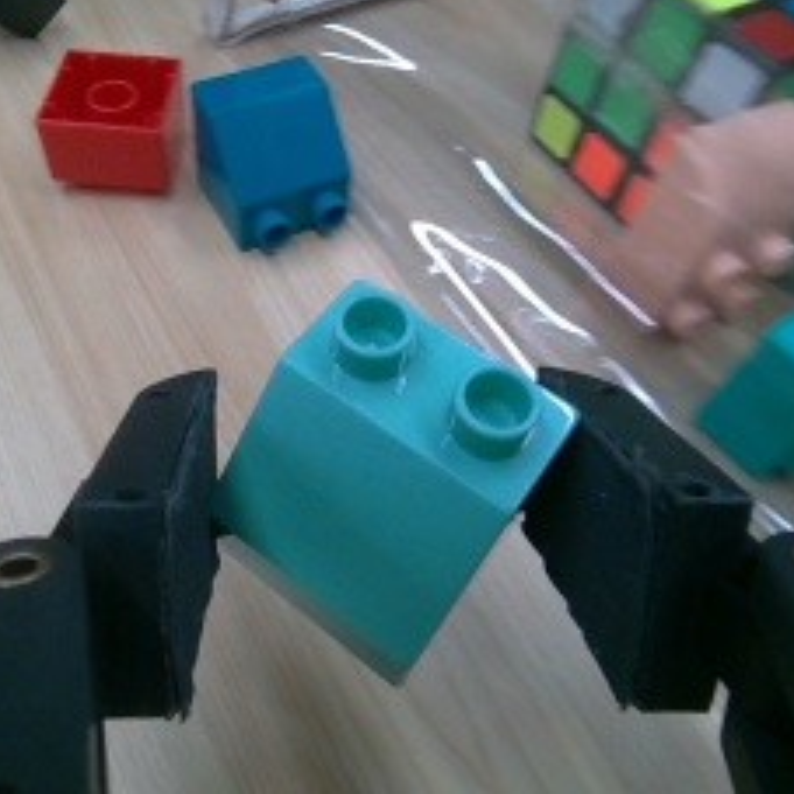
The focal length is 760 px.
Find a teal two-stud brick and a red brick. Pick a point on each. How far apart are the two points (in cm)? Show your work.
Teal two-stud brick: at (383, 470), depth ~ 7.8 cm
Red brick: at (110, 117), depth ~ 19.3 cm
Difference across the image ~ 9.5 cm
Depth difference = 19.3 - 7.8 = 11.5 cm
Distance = sqrt(difference across the image**2 + depth difference**2) = sqrt(9.5**2 + 11.5**2) = 14.9 cm
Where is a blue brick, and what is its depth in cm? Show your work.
Pixel: (271, 148)
Edges: (249, 67), (291, 237)
Size in pixels = sqrt((291 - 249)**2 + (237 - 67)**2) = 175 px
Physical size ~ 4.2 cm
Distance = focal length * physical size / size in pixels = 760 * 4.2 / 175 = 18.2 cm
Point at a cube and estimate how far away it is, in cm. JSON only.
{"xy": [718, 61], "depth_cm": 16.3}
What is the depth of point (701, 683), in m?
0.072
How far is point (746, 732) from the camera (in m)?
0.064
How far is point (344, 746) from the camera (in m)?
0.131
